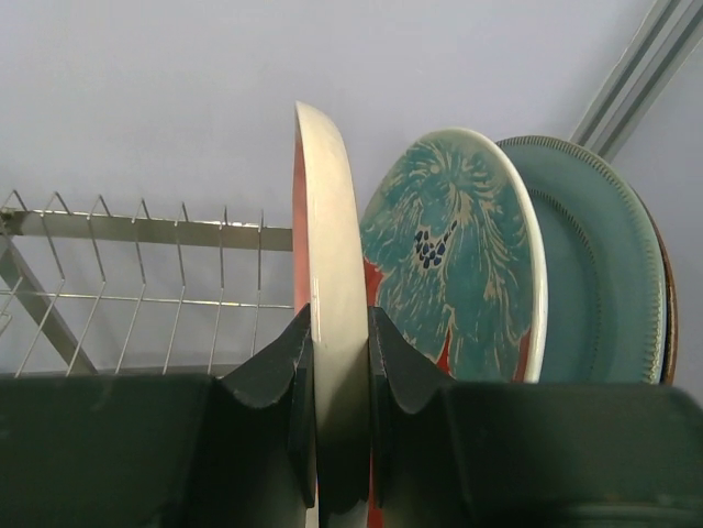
Query: hey which is further back, the pink-and-cream plate at <330, 252> or the patterned plate at <450, 252>
Result: patterned plate
Query: From the viewpoint of this shot, is the spot at pixel <493, 340> under 100 mm away? Write 1 for yes and 0 for no.
Result: 0
Query: Depth reading at the spot at pixel <625, 292>? (Unit: millimeters) A rough figure will do. Number only.
Result: 168
